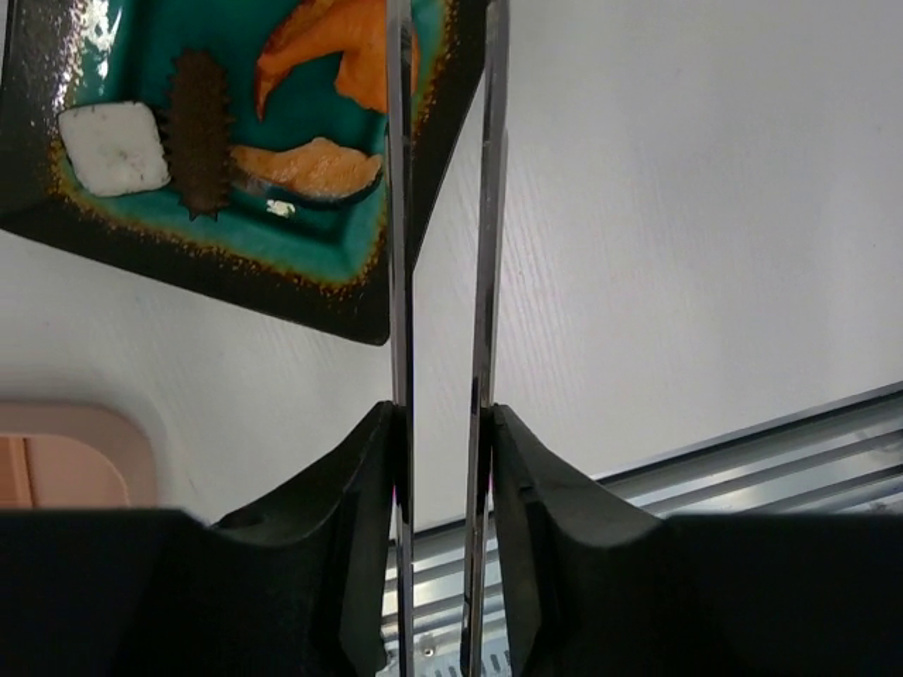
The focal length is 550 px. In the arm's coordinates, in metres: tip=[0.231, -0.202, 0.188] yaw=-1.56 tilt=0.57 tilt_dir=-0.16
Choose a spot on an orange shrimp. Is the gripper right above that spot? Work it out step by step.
Orange shrimp: at (349, 27)
Going straight down, the gripper lands at: (415, 285)
Gap right in the image ≈ -0.032 m
Gap up in the image ≈ 0.124 m
Image right, in the arm's axes = (cos(yaw), sin(yaw)) = (cos(-1.56), sin(-1.56)) = (0.011, -1.000)
Image up, in the arm's axes = (-sin(yaw), cos(yaw)) = (1.000, 0.011)
Move = gap right × image right + gap up × image up = -0.032 × (0.011, -1.000) + 0.124 × (1.000, 0.011) = (0.124, 0.033) m
Target = tip + move = (0.231, -0.202) + (0.124, 0.033) = (0.355, -0.169) m
Length of the move = √(0.124² + 0.033²) = 0.128 m
Lined up (within 0.02 m)? 0.128 ≥ 0.02, so no
